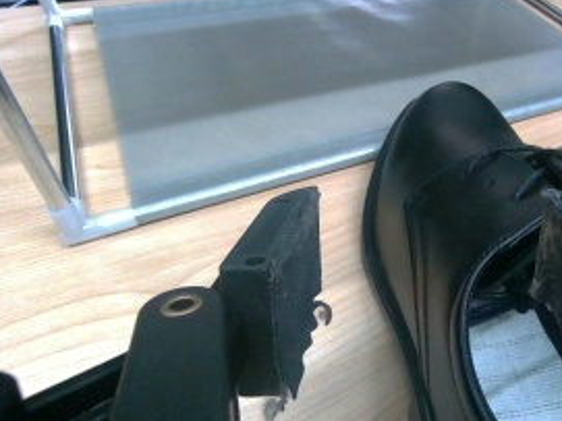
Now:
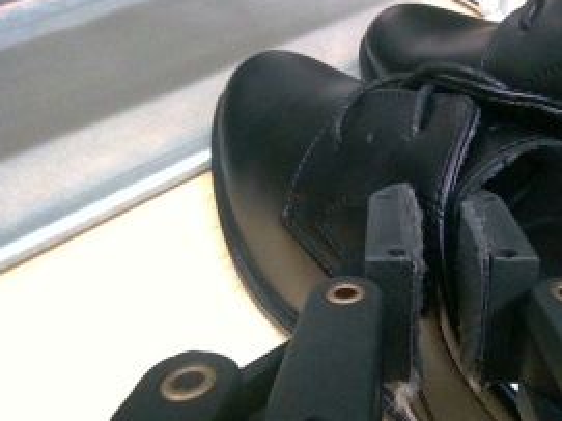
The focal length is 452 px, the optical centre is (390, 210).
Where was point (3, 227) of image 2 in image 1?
[316, 143]
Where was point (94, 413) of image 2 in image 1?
hidden
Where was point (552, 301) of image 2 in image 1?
on the gripper
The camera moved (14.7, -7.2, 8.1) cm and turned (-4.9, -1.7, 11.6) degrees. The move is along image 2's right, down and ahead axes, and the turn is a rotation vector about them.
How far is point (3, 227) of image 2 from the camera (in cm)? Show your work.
Same point in image 1: (316, 143)
Lens distortion: small
Without the rotation = (316, 143) rotated by (4.9, 1.7, -11.6) degrees = (313, 119)
Parallax in x = 313 - 3 = 310 px
Pixels from centre = 313 - 390 = -77 px
Depth = (focal length · move right - pixels from centre · move ahead) / parallax = (452 · 14.7 - (-77) · 8.1) / 310 = (6644.4 - (-623.7)) / 310 = 7268.1 / 310 = 23.4 cm
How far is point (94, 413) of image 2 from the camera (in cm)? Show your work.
Same point in image 1: hidden, so can't triangulate
Depth ≈ 17.3 cm
